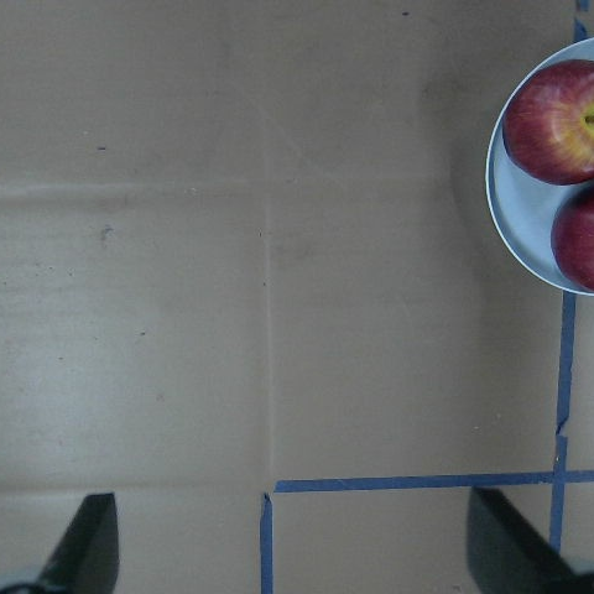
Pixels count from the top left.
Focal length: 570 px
What's the remaining forward stroke to the plate at (525, 203) (cm)? Answer in JSON. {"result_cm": 27.2}
How far the fingers are from the darker red apple at (572, 118) (cm)? Answer in JSON. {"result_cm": 31.5}
Which way and how far, horizontally and vertically, to line the fingers up with the plate at (525, 203) (cm)? Answer in JSON. Use signs: + is right and down. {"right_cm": 18.9, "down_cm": -10.0}
